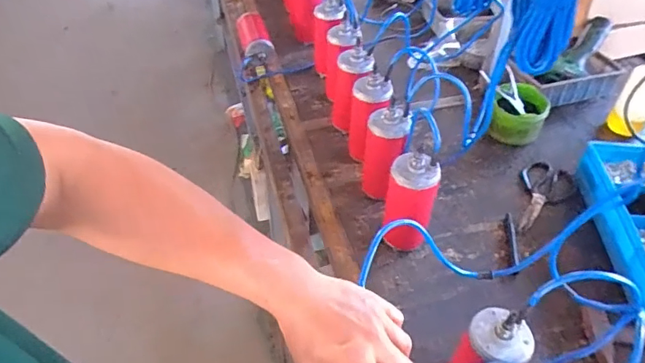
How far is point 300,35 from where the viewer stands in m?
1.329

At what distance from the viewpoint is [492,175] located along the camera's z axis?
3.088ft

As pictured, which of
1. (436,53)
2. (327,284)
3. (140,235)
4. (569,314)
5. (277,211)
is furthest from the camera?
(436,53)

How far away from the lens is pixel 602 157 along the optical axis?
88.2 cm

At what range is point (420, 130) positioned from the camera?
1.028 meters

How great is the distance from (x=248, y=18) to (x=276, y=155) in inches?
18.94

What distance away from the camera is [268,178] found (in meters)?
1.075

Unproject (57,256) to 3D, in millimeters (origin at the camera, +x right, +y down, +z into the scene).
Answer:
(-801, 225, 1420)

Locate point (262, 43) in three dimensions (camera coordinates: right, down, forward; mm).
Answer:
(-148, -340, 1161)

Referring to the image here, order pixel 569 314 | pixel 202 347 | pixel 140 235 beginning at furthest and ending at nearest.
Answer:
1. pixel 202 347
2. pixel 569 314
3. pixel 140 235

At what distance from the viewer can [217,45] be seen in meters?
2.511

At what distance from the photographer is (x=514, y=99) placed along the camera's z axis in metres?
0.993

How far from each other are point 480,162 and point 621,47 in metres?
0.637

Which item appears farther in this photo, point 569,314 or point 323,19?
point 323,19

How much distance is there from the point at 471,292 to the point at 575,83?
602mm

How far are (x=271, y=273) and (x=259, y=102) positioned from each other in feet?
2.437

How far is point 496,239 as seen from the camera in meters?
0.835

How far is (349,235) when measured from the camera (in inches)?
33.77

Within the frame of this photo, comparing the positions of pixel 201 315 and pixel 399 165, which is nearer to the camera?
pixel 399 165

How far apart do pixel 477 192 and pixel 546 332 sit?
28.7 centimetres

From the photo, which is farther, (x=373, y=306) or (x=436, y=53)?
(x=436, y=53)

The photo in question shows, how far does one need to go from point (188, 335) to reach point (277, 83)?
82.1 centimetres

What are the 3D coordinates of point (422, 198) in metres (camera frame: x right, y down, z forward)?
(0.159, 0.028, 0.749)
